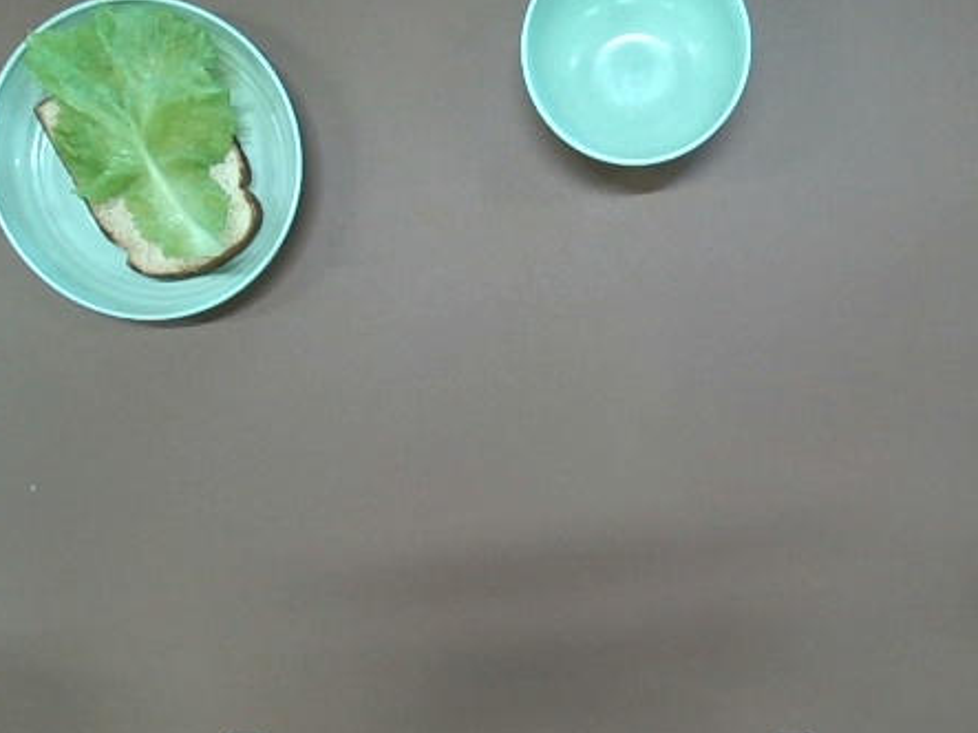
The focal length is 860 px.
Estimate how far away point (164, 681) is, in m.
0.591
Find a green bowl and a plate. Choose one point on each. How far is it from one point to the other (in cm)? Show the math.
Green bowl: at (639, 38), depth ~ 53.7 cm
Plate: at (38, 208), depth ~ 54.5 cm
Offset across the image ~ 39.9 cm
Depth offset = 54.5 - 53.7 = 0.8 cm
Straight-line distance = sqrt(offset across the image**2 + depth offset**2) = sqrt(39.9**2 + 0.8**2) = 39.9 cm
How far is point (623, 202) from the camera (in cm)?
56.0
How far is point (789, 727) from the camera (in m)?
0.597
